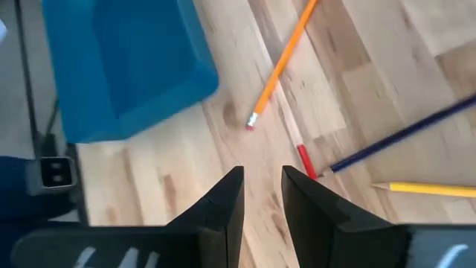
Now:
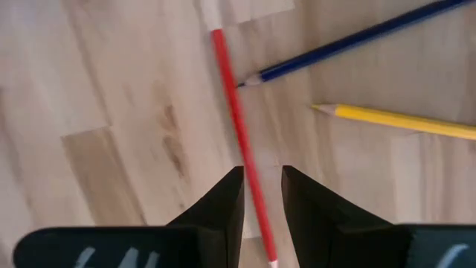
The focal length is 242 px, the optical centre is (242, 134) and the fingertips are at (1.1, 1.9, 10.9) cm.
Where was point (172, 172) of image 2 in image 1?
[279, 240]
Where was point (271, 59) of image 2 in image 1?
[337, 158]
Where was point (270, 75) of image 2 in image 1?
[338, 168]
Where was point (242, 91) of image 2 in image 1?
[321, 180]
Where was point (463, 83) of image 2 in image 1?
out of view
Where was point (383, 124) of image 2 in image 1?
[431, 194]
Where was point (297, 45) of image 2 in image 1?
[352, 148]
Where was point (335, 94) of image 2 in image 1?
[388, 175]
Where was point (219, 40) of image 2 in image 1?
[302, 150]
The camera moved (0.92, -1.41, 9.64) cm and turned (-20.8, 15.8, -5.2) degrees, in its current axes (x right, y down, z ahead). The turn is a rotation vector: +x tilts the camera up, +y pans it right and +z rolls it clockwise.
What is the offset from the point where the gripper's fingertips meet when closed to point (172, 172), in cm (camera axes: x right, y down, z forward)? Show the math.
Match in image 1: (279, 240)
Lens distortion: small
Without the rotation = (279, 240) rotated by (20.8, -15.8, 5.2) degrees = (206, 145)
Disparity in x = 206 - 172 = 34 px
Pixels from centre = 206 - 242 = -36 px
Depth = (focal length · move right - pixels from centre · move ahead) / disparity = (242 · 0.92 - (-36) · 9.64) / 34 = (222.64 - (-347.04)) / 34 = 569.68 / 34 = 16.8 cm
Right of the camera = (x - centre x) · depth / focal length = (172 - 242) · 16.8 / 242 = -4.9 cm
Down from the camera = (y - centre y) · depth / focal length = (172 - 134) · 16.8 / 242 = 2.6 cm
Offset = (right, down, depth) - fingertips = (-4.9, 2.6, 16.8) - (1.1, 1.9, 10.9) = (-6.0, 0.7, 5.9) cm
Between the fingers? no
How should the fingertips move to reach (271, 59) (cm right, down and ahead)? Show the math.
Match in image 1: (337, 158)
Lens distortion: small
Without the rotation = (337, 158) rotated by (20.8, -15.8, 5.2) degrees = (268, 75)
Disparity in y = 75 - 59 = 16 px
Pixels from centre = 75 - 134 = -59 px
Depth = (focal length · move down - pixels from centre · move ahead) / disparity = (242 · (-1.41) - (-59) · 9.64) / 16 = (-341.22 - (-568.76)) / 16 = 227.54 / 16 = 14.2 cm
Right of the camera = (x - centre x) · depth / focal length = (271 - 242) · 14.2 / 242 = 1.7 cm
Down from the camera = (y - centre y) · depth / focal length = (59 - 134) · 14.2 / 242 = -4.4 cm
Offset = (right, down, depth) - fingertips = (1.7, -4.4, 14.2) - (1.1, 1.9, 10.9) = (0.6, -6.3, 3.3) cm
Between the fingers? no
